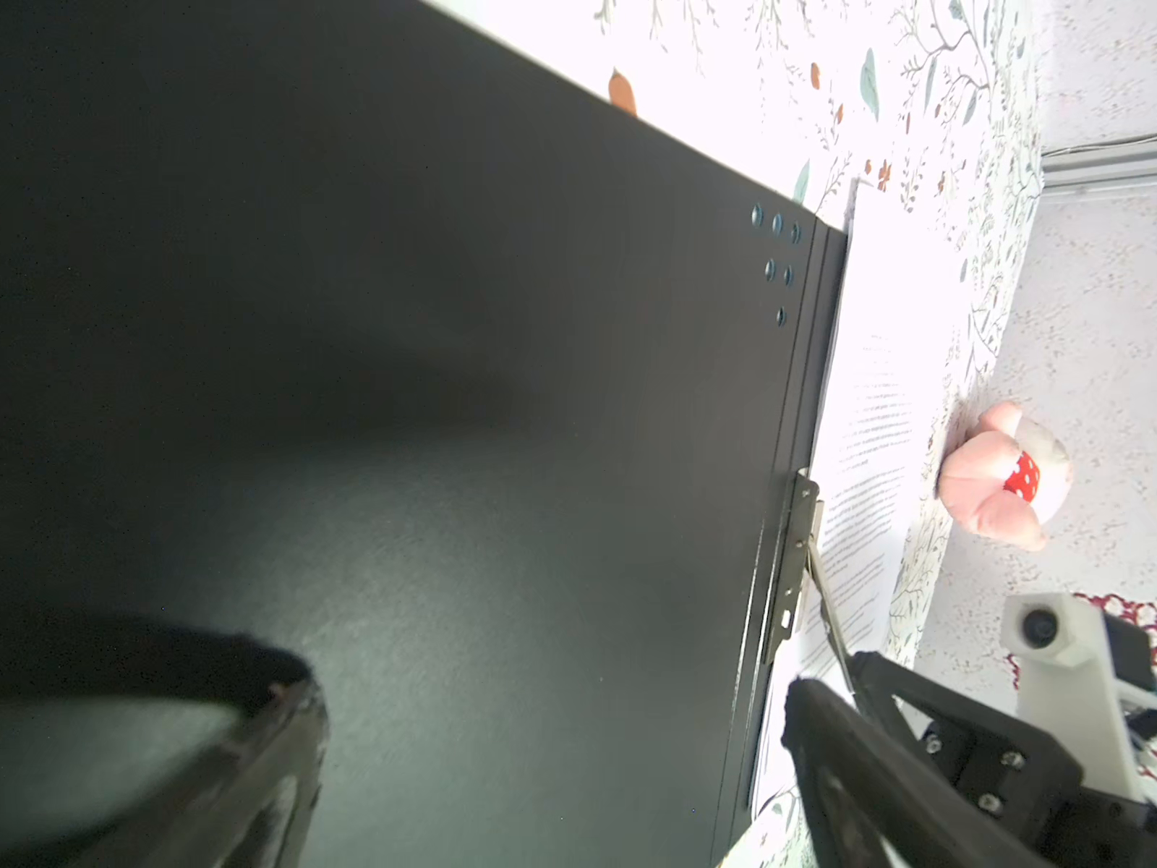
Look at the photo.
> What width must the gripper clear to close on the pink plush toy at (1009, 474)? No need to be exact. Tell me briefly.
I'd estimate 4 inches.
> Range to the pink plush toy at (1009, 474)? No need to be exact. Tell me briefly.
Estimated at 17 inches.
